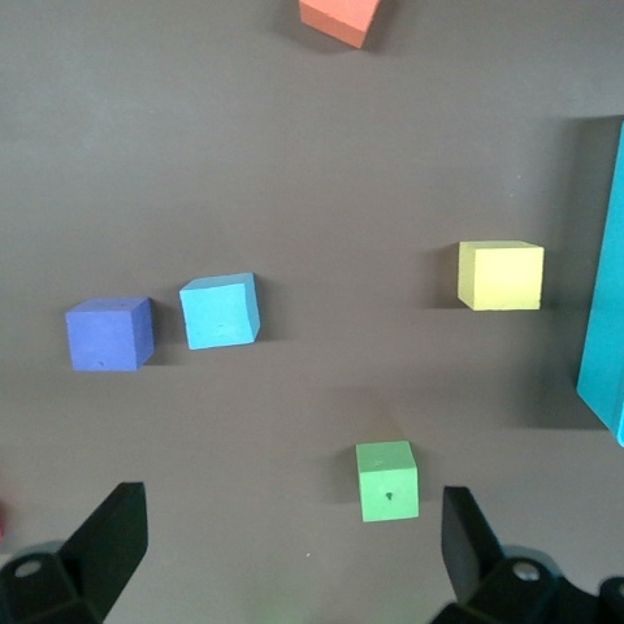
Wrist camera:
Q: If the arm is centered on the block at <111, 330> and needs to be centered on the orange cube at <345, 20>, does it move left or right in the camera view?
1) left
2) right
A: 2
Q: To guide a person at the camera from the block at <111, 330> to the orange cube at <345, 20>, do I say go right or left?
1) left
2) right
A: 2
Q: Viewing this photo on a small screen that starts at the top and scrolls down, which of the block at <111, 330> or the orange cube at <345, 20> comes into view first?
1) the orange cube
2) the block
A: 1
